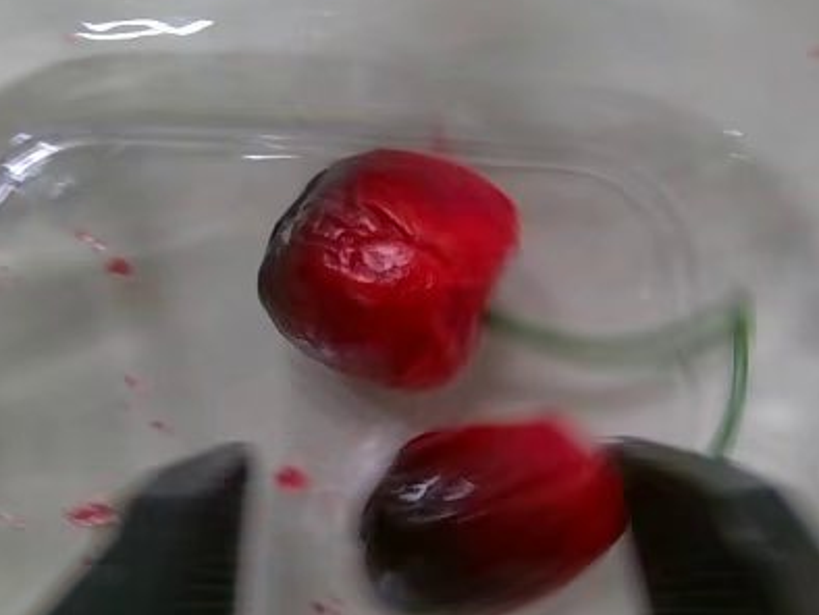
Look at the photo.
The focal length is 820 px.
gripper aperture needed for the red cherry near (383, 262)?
Somewhere near 2.8cm.

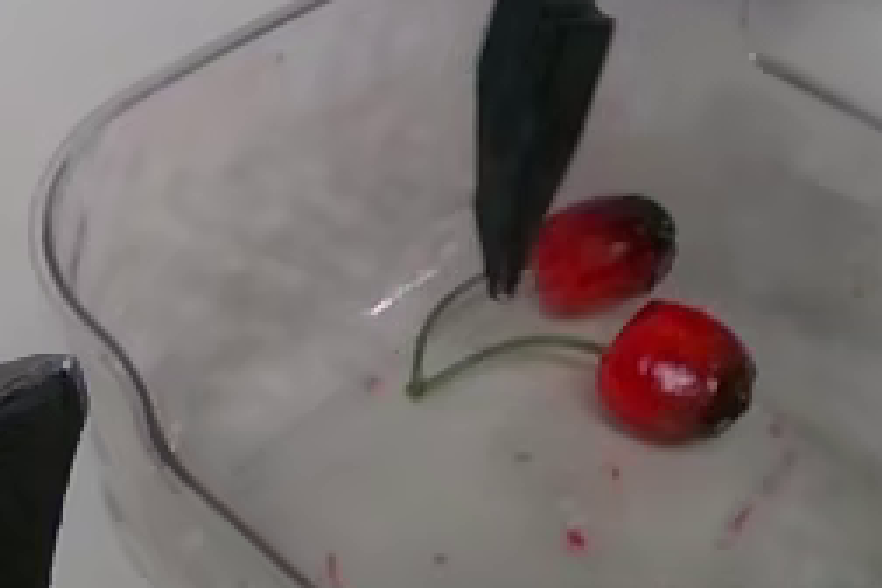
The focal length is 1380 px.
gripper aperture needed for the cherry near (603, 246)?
Somewhere near 3.0cm.

